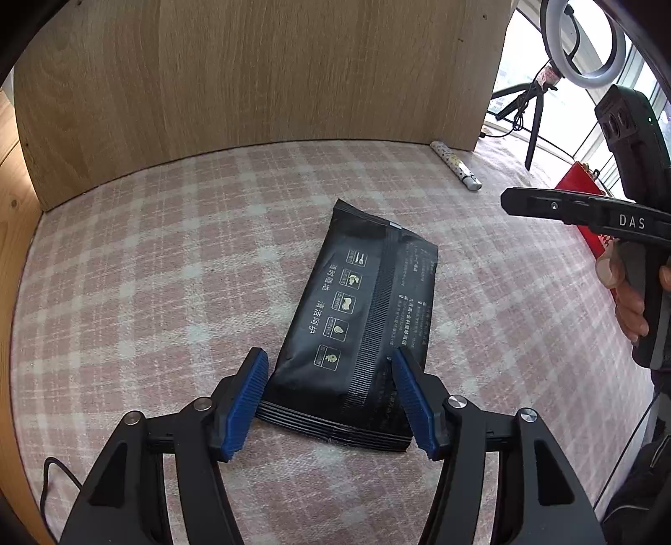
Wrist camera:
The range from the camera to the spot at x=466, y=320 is 15.7 cm.
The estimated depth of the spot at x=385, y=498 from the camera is 9.7 cm.
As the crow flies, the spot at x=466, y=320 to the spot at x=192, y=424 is 16.5 cm.
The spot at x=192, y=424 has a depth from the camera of 6.3 cm.
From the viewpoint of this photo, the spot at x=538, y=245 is 22.3 cm away.
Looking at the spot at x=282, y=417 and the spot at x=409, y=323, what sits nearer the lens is the spot at x=282, y=417.
